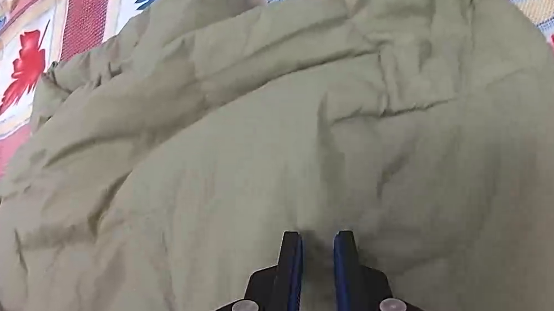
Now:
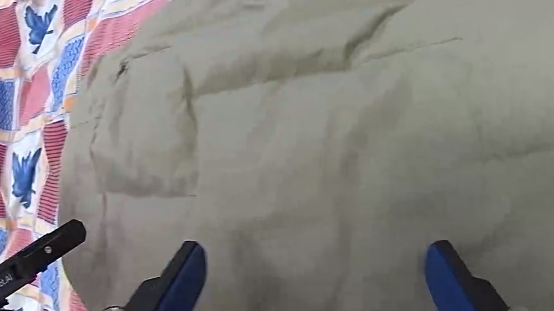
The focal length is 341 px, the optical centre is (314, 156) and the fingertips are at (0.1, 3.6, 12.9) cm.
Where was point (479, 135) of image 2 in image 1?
[166, 301]
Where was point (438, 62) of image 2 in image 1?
[142, 233]
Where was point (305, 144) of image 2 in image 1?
[70, 303]
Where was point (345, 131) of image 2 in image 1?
[89, 295]
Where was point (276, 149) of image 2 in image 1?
[58, 304]
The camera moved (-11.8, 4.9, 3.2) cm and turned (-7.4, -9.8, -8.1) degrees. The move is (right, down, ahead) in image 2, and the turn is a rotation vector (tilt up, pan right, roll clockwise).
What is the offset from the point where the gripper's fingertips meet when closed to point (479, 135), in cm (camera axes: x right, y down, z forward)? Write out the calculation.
In image 1: (166, 301)
Lens distortion: too large to triangulate
Depth ~ 12.6 cm
Right of the camera ~ 6.7 cm
Down from the camera ~ -0.8 cm
From the fingertips = (right, down, depth) - fingertips = (6.7, -0.8, 12.6) - (0.1, 3.6, 12.9) = (6.6, -4.4, -0.3) cm
Between the fingers? no
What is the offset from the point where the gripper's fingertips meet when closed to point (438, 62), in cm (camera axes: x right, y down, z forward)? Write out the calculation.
In image 1: (142, 233)
Lens distortion: too large to triangulate
Depth ~ 13.9 cm
Right of the camera ~ 5.4 cm
Down from the camera ~ -4.1 cm
From the fingertips = (right, down, depth) - fingertips = (5.4, -4.1, 13.9) - (0.1, 3.6, 12.9) = (5.3, -7.7, 1.0) cm
Between the fingers? no
